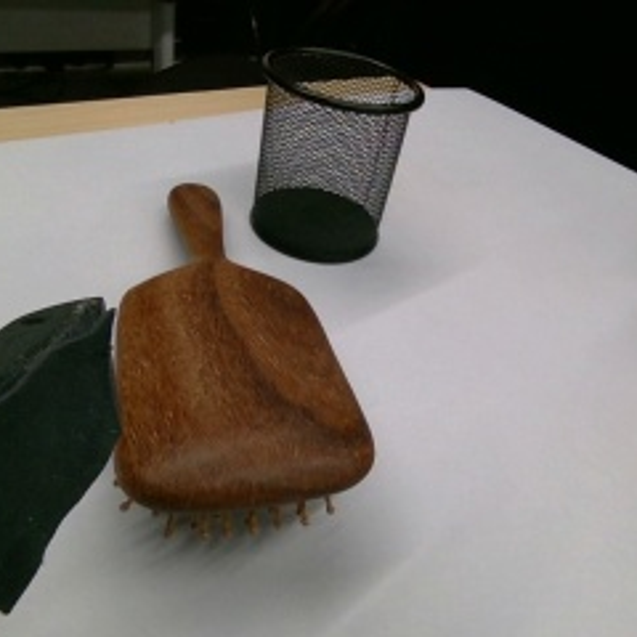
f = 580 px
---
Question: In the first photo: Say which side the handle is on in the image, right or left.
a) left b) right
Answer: a) left

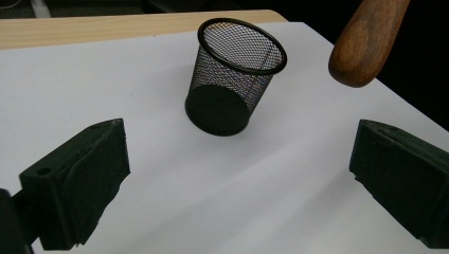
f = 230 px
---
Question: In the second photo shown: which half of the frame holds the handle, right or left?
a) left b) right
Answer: b) right

